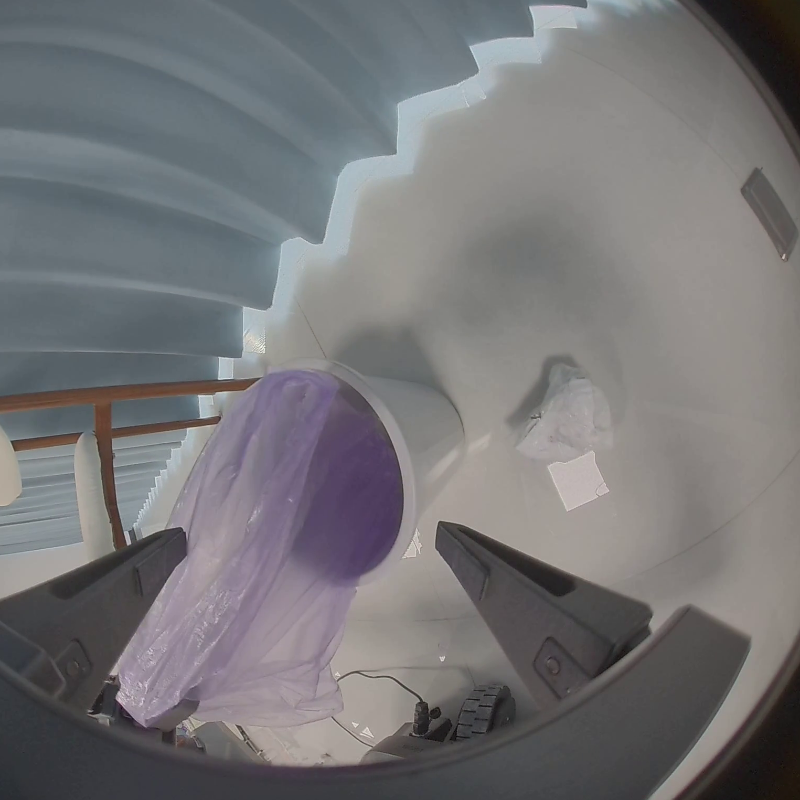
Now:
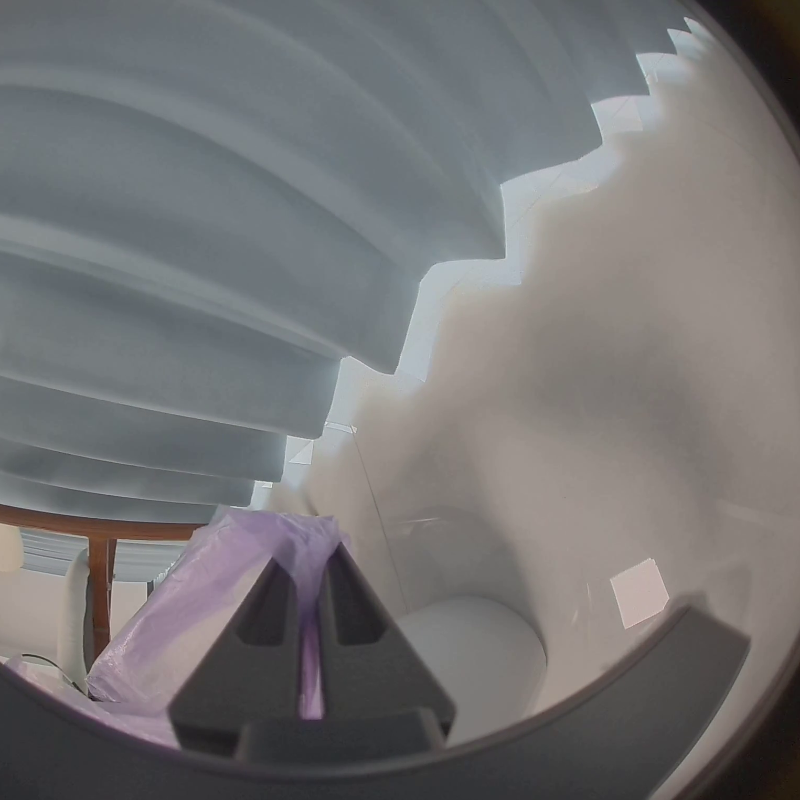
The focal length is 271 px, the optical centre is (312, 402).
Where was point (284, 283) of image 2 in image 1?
[239, 175]
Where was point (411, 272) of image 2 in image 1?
[330, 169]
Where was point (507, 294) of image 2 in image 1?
[400, 179]
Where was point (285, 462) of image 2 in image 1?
[243, 338]
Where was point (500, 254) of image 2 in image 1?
[393, 151]
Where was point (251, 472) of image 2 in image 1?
[216, 349]
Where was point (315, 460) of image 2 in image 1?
[269, 330]
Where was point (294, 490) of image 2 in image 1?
[254, 362]
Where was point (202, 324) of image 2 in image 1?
[173, 217]
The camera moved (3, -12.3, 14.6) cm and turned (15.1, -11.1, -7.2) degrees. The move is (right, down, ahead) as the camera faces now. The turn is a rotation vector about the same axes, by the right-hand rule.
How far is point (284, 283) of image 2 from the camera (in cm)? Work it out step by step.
In image 1: (239, 175)
Lens distortion: too large to triangulate
Estimated depth ~ 26.7 cm
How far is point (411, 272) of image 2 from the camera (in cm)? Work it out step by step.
In image 1: (330, 169)
Lens distortion: too large to triangulate
Estimated depth ~ 35.4 cm
